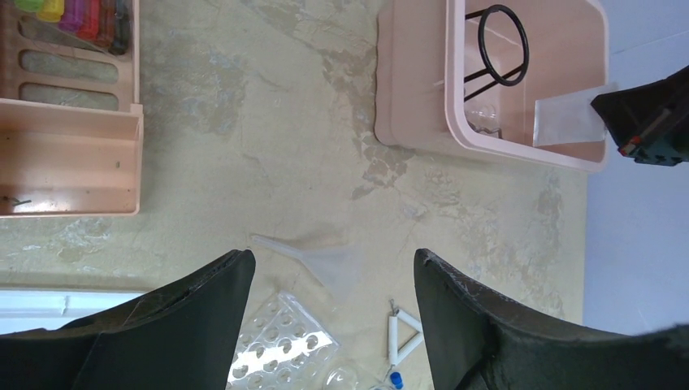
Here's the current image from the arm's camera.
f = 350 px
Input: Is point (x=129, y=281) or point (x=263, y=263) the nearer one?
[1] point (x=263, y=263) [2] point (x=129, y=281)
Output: [2] point (x=129, y=281)
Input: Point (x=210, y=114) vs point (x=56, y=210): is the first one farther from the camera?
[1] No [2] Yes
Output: [2] Yes
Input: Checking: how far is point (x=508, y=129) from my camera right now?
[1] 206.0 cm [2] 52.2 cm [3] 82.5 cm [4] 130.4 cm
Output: [2] 52.2 cm
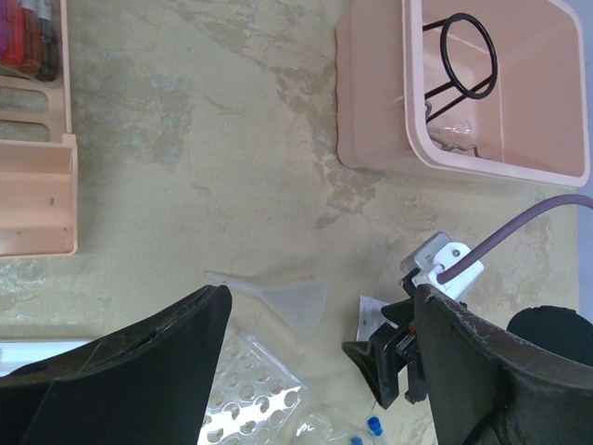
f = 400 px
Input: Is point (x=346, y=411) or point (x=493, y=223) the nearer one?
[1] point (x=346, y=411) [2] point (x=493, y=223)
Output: [1] point (x=346, y=411)
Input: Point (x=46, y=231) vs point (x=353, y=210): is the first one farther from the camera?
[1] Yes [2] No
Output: [2] No
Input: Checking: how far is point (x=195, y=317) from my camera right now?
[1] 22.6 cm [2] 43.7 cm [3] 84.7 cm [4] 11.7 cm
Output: [4] 11.7 cm
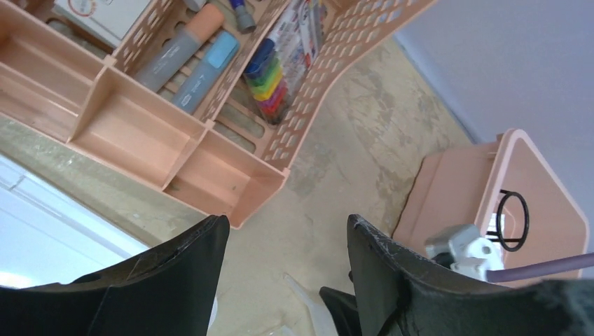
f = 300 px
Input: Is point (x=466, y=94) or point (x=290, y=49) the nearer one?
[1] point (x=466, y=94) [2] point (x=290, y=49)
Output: [2] point (x=290, y=49)
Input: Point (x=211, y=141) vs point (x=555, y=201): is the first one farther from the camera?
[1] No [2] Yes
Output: [1] No
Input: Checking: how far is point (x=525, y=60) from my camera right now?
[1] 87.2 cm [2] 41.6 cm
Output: [2] 41.6 cm
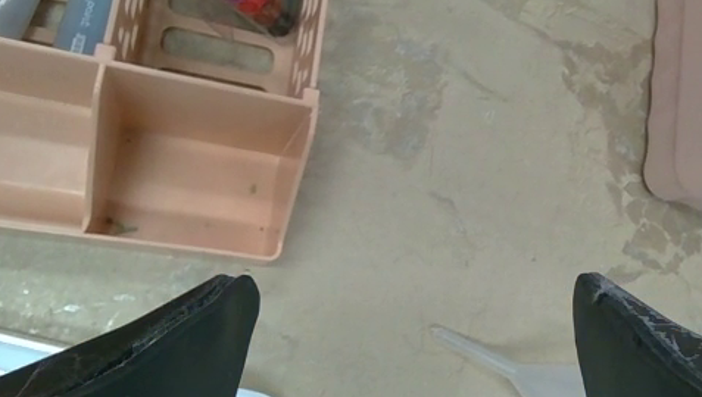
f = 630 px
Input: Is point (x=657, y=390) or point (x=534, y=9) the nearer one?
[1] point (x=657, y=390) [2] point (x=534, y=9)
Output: [1] point (x=657, y=390)
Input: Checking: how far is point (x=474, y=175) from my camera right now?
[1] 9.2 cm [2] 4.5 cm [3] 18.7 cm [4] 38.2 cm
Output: [4] 38.2 cm
